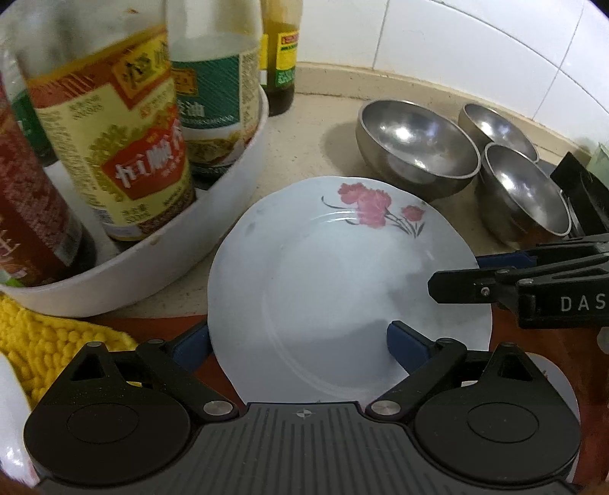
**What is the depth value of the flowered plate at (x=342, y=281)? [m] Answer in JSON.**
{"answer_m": 0.165}

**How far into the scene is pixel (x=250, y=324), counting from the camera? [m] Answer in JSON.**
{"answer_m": 0.142}

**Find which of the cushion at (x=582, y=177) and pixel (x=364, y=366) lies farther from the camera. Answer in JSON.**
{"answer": null}

